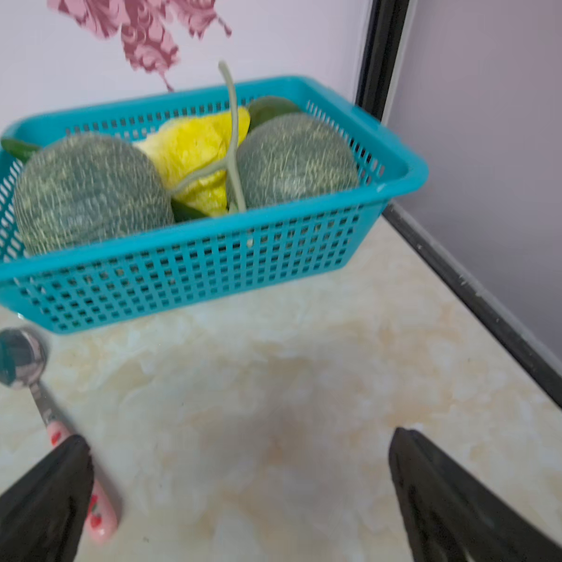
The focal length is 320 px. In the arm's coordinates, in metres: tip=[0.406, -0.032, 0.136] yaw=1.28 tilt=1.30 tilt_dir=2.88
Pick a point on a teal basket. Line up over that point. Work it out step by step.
Teal basket: pixel (192, 272)
Spot straight below the gripper: (262, 542)
Gap right in the picture: about -0.046 m
Gap up in the picture: about 0.144 m
Picture right, in the arm's axes = (cos(yaw), sin(yaw)) = (cos(1.28), sin(1.28)) = (0.287, 0.958)
Picture up, in the arm's axes = (-sin(yaw), cos(yaw)) = (-0.958, 0.287)
Move = gap right * picture right + gap up * picture up = -0.046 * (0.287, 0.958) + 0.144 * (-0.958, 0.287) = (-0.151, -0.003) m
Target = tip + move = (0.406, -0.032) + (-0.151, -0.003) = (0.255, -0.035) m
Distance to move = sqrt((-0.151)^2 + (-0.003)^2) = 0.151 m
Already lined up (within 0.02 m)? 0.151 >= 0.02, so no
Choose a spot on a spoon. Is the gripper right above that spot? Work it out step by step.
Spoon: pixel (16, 362)
Spot straight below the gripper: (262, 542)
Gap right in the picture: about -0.182 m
Gap up in the picture: about 0.097 m
Picture right, in the arm's axes = (cos(yaw), sin(yaw)) = (cos(1.28), sin(1.28)) = (0.287, 0.958)
Picture up, in the arm's axes = (-sin(yaw), cos(yaw)) = (-0.958, 0.287)
Move = gap right * picture right + gap up * picture up = -0.182 * (0.287, 0.958) + 0.097 * (-0.958, 0.287) = (-0.145, -0.147) m
Target = tip + move = (0.406, -0.032) + (-0.145, -0.147) = (0.261, -0.179) m
Distance to move = sqrt((-0.145)^2 + (-0.147)^2) = 0.206 m
Lined up (within 0.02 m)? 0.206 >= 0.02, so no
